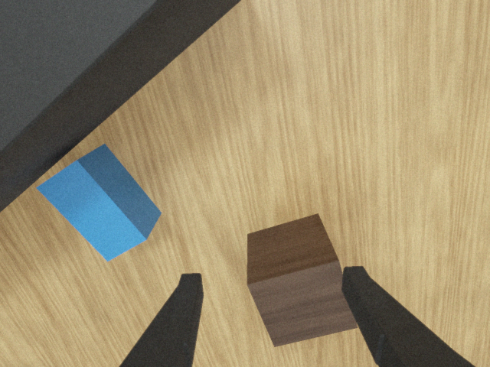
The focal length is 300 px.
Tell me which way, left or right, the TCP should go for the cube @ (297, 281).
Right.
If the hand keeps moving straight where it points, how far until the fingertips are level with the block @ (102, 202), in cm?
4 centimeters.
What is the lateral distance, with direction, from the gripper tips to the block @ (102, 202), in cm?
Left: 8 centimeters.
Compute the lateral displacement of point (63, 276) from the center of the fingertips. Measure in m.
Left: 0.14 meters.
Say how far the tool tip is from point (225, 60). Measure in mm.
112 millimeters.
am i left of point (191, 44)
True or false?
False.
